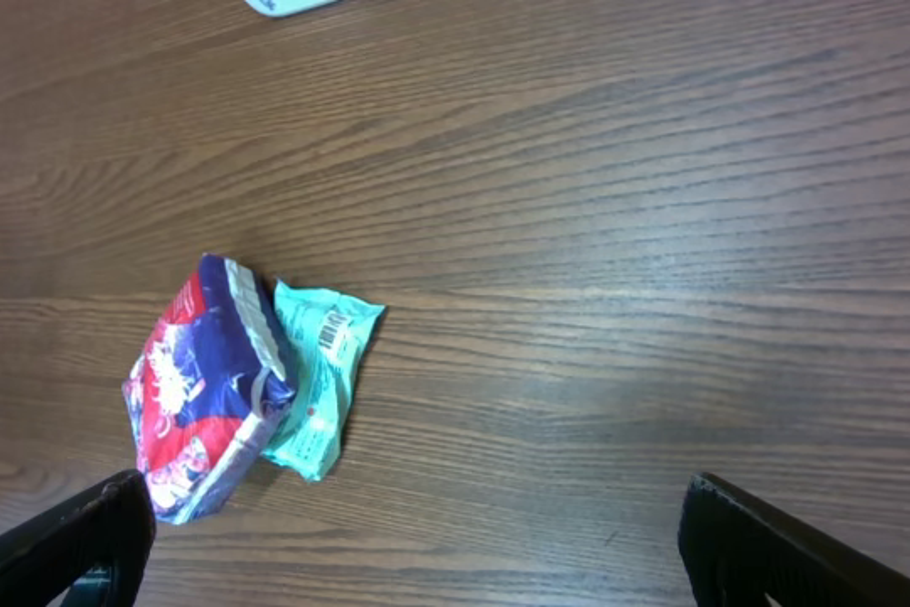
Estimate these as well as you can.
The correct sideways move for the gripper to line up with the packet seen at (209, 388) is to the left.
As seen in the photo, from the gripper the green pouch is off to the left.
